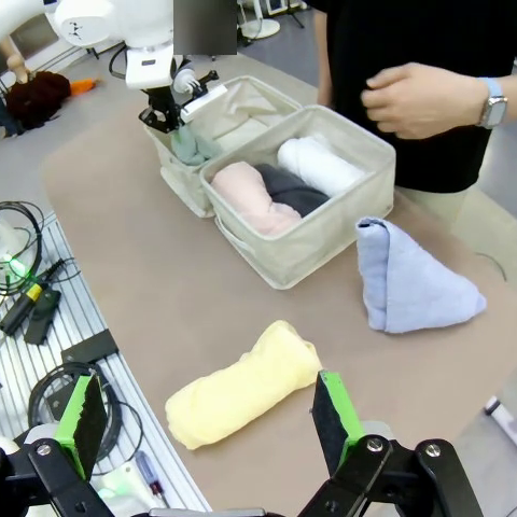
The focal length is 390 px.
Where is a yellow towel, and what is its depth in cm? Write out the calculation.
Location: (208, 409)
Opposite edges: (174, 437), (308, 342)
Size in the image = √((308 - 174)² + (437 - 342)²) = 164 px
True size ≈ 22.9 cm
Distance = focal length × true size / size in the image = 390 × 22.9 / 164 = 54.5 cm
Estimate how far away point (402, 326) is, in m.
0.529
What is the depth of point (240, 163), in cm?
66.8
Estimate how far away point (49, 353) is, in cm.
87.6
